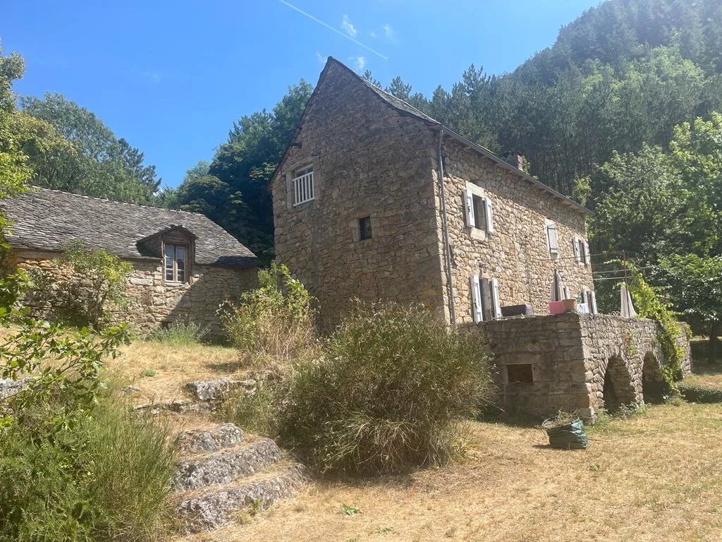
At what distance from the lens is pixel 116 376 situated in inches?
268

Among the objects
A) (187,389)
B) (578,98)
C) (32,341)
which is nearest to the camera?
(32,341)

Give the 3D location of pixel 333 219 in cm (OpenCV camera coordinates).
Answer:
(-75, -138, 1382)

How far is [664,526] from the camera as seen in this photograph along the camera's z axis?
466 centimetres

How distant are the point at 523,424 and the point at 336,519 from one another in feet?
18.1

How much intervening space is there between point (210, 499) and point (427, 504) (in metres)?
2.33

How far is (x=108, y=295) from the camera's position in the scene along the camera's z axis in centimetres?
1263

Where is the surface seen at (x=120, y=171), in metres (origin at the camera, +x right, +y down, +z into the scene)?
(-16.78, -6.92, 35.72)

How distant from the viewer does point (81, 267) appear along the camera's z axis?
12242mm

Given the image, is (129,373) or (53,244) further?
(53,244)

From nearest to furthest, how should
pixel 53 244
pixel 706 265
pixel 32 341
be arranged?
pixel 32 341 → pixel 53 244 → pixel 706 265

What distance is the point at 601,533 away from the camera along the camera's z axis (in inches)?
180

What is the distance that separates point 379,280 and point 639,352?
633 centimetres

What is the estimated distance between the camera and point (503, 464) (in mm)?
7074

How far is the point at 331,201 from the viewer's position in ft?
45.7

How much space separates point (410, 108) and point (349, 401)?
31.4 feet

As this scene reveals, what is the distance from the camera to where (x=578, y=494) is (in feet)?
18.8

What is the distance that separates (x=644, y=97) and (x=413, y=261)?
26.4 meters

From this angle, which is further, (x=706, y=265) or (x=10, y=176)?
(x=706, y=265)

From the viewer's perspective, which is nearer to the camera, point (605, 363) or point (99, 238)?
point (605, 363)

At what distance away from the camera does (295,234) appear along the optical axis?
14883mm

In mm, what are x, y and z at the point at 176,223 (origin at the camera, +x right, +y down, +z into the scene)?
(-6483, -1673, 17969)

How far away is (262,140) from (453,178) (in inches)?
798
